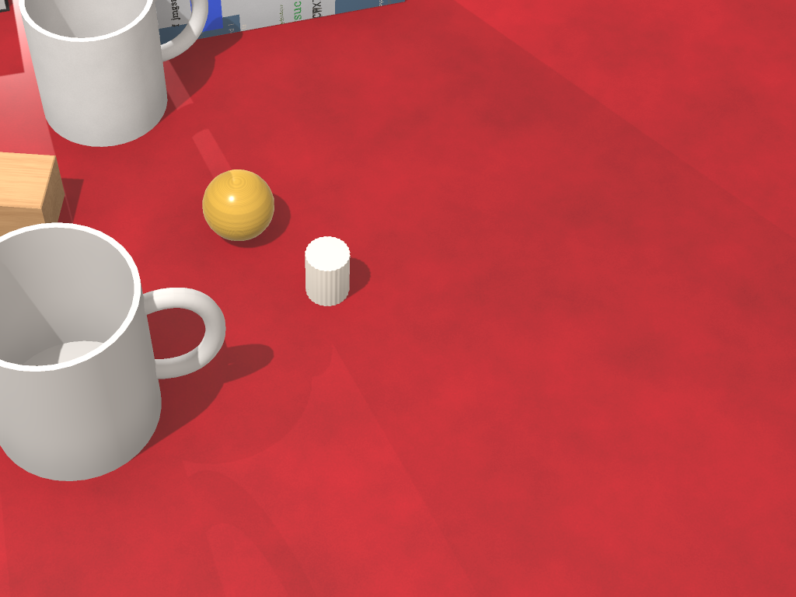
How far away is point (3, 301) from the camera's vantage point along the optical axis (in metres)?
0.660

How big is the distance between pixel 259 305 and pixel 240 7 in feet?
0.718

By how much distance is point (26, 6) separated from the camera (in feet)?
2.496

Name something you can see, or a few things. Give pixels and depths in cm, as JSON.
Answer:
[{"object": "mug", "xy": [68, 319], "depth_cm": 69.7}, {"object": "cap", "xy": [327, 270], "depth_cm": 71.4}]

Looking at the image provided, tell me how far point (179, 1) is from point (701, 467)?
16.48 inches

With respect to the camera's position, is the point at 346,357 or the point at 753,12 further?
the point at 753,12

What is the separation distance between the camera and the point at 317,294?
73.2 cm

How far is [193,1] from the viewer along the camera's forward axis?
0.804 m

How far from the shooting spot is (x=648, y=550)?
25.96 inches

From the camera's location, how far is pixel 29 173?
2.434 feet

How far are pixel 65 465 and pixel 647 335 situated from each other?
0.313 m

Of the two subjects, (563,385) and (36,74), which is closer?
(563,385)

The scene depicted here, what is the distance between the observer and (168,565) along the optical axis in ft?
2.113

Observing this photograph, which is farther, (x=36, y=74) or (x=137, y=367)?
(x=36, y=74)

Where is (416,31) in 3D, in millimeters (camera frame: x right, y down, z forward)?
(12, -172, 873)

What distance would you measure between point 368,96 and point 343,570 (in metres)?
0.318

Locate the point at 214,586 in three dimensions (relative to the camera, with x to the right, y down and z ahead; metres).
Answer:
(-0.086, 0.136, 0.639)

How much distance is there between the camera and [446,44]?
86.7 cm
